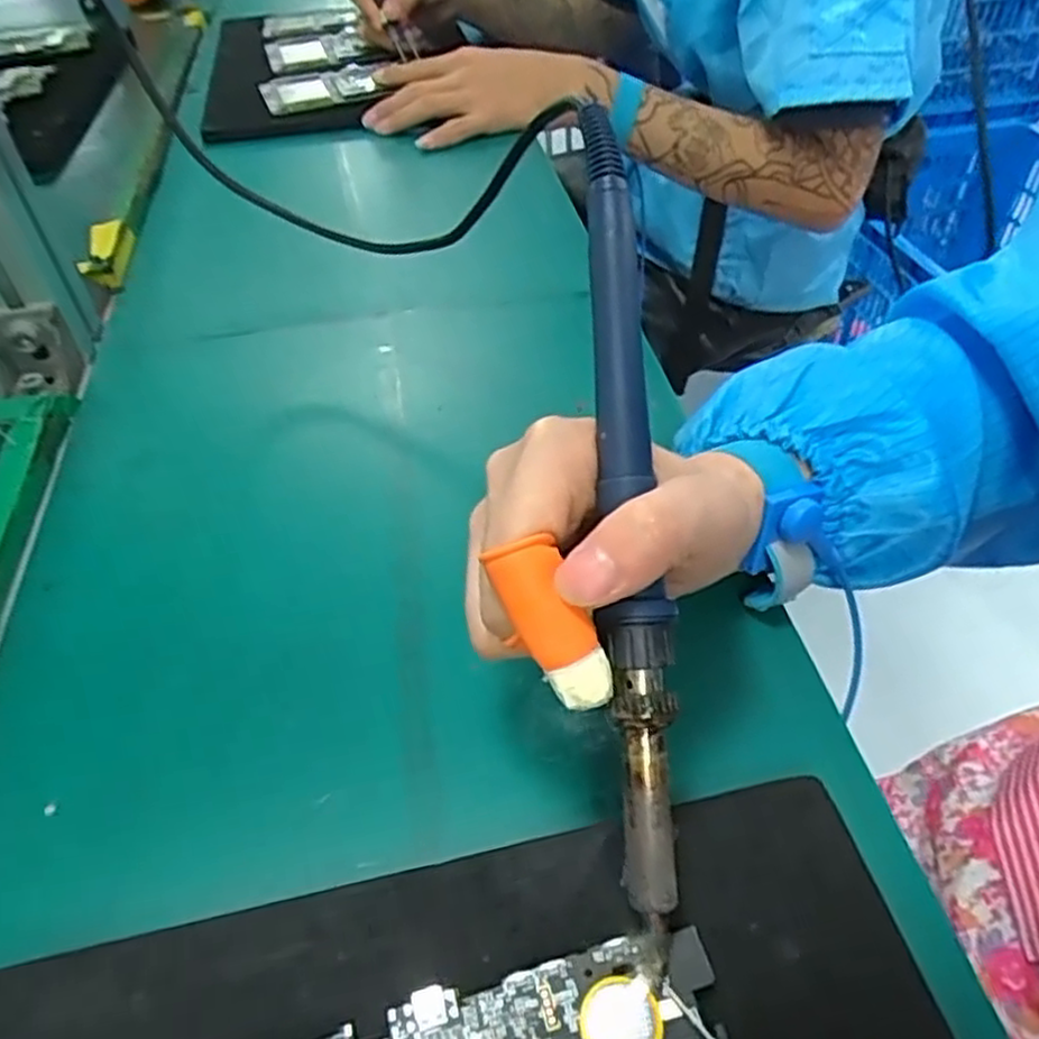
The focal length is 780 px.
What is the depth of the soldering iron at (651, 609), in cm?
21.5
